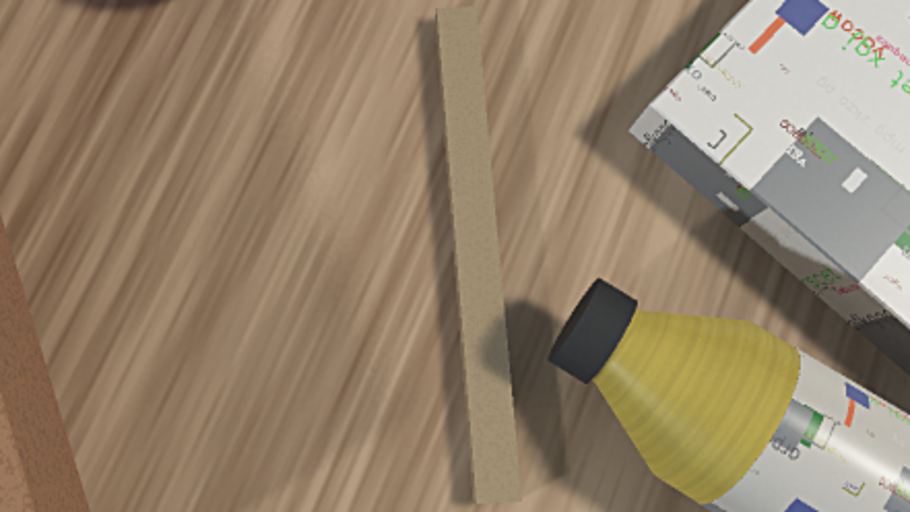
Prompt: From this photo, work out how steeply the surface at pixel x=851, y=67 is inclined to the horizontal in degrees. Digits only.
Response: 0

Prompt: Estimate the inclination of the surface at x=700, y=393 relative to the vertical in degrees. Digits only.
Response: 62

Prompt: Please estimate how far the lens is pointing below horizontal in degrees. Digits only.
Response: 77

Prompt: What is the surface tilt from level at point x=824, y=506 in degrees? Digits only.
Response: 30

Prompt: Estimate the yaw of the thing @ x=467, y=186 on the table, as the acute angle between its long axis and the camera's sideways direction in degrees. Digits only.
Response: 86

